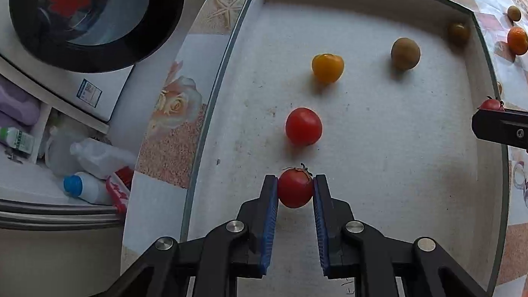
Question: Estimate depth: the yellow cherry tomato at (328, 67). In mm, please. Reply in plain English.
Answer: The distance between the lens and the yellow cherry tomato at (328, 67) is 150mm.

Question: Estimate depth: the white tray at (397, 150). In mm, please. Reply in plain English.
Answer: The distance between the lens and the white tray at (397, 150) is 150mm.

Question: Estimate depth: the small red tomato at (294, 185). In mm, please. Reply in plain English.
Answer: The distance between the lens and the small red tomato at (294, 185) is 114mm.

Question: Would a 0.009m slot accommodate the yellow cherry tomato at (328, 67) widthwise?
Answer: No.

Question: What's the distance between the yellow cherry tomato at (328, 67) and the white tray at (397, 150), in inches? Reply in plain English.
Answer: The distance separating the yellow cherry tomato at (328, 67) and the white tray at (397, 150) is roughly 2.9in.

